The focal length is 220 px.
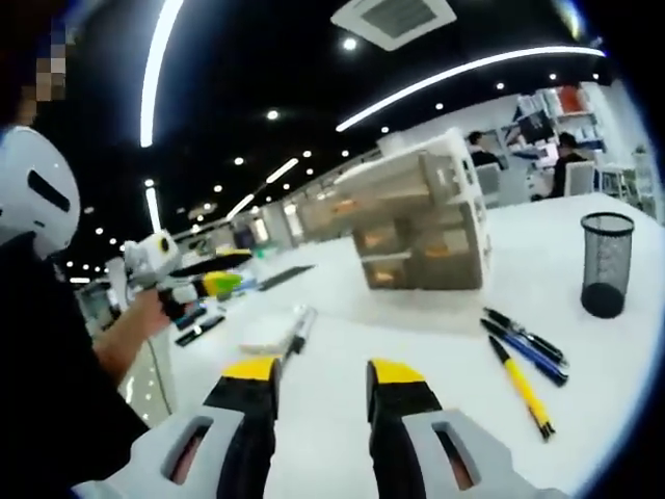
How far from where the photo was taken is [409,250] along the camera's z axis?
33.5cm

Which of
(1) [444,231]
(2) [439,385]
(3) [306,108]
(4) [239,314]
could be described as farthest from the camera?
(3) [306,108]

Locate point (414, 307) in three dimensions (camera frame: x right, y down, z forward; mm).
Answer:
(136, 77, 316)

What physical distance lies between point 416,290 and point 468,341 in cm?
16.1

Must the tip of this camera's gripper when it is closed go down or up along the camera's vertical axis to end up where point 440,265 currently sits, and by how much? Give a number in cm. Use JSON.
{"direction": "up", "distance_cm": 4.3}

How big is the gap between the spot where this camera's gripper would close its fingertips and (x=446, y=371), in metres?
0.127

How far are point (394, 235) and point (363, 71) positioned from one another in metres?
3.326

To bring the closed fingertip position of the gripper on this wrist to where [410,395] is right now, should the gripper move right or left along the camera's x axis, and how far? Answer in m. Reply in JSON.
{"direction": "right", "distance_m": 0.022}

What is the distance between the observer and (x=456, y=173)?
0.790 ft

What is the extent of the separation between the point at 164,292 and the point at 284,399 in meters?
0.206

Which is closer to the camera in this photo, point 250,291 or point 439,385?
point 439,385

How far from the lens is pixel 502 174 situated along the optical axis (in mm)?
1065

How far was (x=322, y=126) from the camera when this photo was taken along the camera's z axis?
12.328 feet

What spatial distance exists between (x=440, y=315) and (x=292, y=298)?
396 mm

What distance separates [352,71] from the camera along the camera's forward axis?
2.273 metres

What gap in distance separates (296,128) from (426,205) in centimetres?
417.4

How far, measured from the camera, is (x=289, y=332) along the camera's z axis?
35.4cm

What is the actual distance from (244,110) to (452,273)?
10.961 feet

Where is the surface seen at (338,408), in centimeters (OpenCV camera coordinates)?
(1.2, 14.6, 17.8)

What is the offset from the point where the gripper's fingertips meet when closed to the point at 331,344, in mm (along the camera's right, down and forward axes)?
(-3, 70, 173)

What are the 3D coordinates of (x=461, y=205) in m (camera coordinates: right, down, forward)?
(0.183, -0.070, 0.250)

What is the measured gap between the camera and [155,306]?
240 millimetres

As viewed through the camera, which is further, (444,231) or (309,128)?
(309,128)

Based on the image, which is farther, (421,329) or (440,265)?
(440,265)

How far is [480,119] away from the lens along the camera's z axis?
3.246 meters

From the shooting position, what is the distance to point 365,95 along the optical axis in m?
2.962

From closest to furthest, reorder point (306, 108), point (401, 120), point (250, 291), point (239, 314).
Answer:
point (239, 314), point (250, 291), point (306, 108), point (401, 120)
